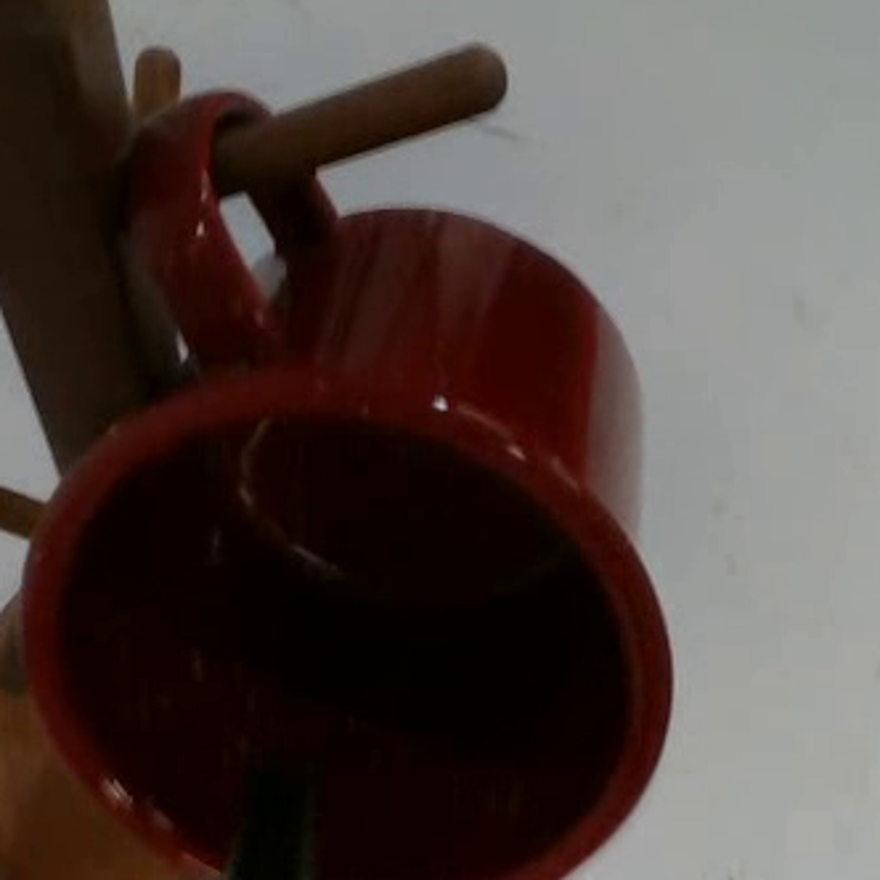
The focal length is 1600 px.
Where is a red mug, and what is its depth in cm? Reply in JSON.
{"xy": [353, 560], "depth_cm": 31.2}
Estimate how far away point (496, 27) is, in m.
0.632
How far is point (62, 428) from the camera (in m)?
0.290
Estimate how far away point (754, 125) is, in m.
0.608
